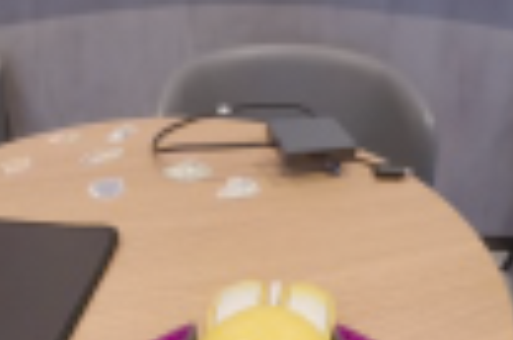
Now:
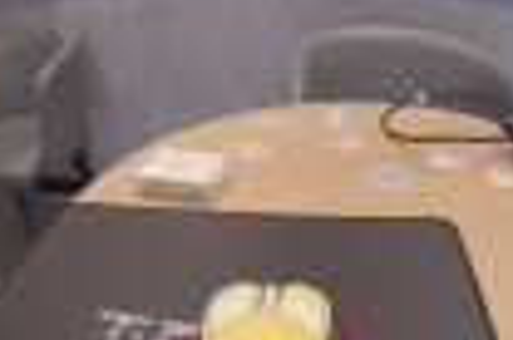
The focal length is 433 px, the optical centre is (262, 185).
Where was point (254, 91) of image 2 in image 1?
hidden
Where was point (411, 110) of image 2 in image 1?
[204, 123]
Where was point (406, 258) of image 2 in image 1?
[45, 260]
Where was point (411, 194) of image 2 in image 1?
[115, 203]
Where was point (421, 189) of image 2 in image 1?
[130, 198]
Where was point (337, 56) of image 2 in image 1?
[224, 76]
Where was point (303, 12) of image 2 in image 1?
[207, 34]
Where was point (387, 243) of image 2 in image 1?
[41, 246]
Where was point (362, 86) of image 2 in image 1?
[252, 105]
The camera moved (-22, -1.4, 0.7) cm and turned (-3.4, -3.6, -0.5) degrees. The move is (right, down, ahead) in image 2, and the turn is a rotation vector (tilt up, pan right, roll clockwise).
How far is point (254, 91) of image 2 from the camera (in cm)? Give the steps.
In image 1: hidden, so can't triangulate
Depth ≈ 145.5 cm
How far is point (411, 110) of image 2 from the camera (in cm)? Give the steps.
In image 1: (204, 123)
Lens distortion: too large to triangulate
Depth ≈ 50.1 cm
